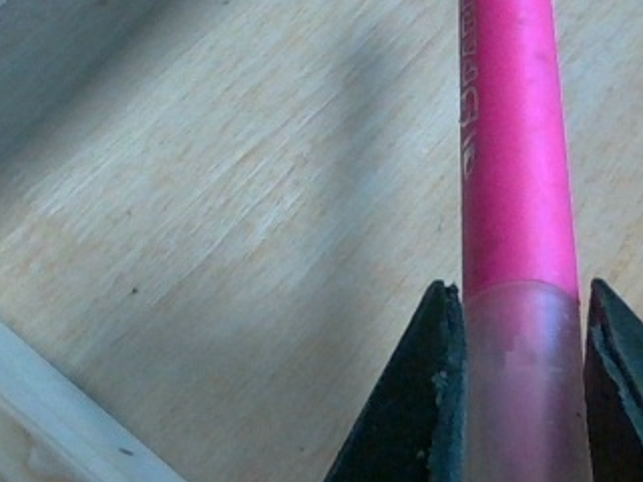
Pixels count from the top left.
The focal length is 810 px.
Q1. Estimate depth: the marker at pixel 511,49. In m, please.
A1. Close to 0.121 m.

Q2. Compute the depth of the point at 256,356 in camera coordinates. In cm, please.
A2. Close to 23.0 cm.

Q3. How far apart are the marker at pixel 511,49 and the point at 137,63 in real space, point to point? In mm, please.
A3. Roughly 171 mm in a straight line.

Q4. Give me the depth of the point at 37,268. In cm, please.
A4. 24.4 cm, roughly.

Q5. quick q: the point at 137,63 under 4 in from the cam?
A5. nope

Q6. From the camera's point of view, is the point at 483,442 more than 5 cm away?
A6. yep

